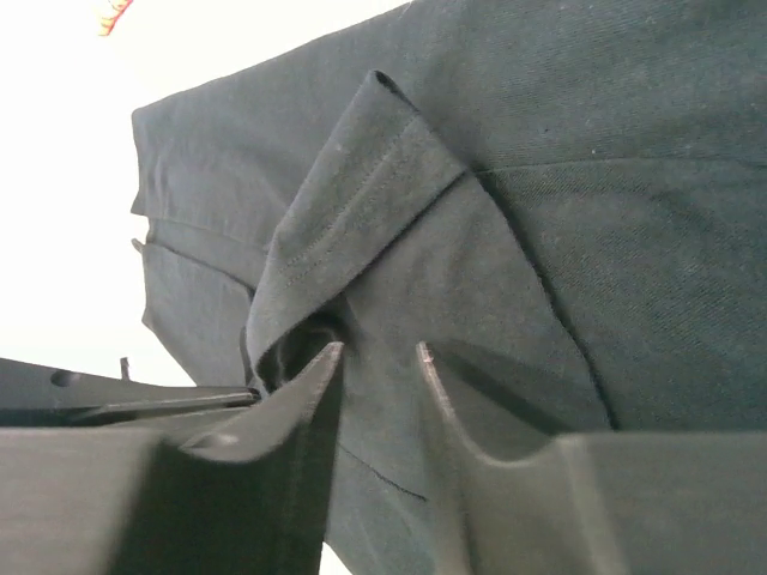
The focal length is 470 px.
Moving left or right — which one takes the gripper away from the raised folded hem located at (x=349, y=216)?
right

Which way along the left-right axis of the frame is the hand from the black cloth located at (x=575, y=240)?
left

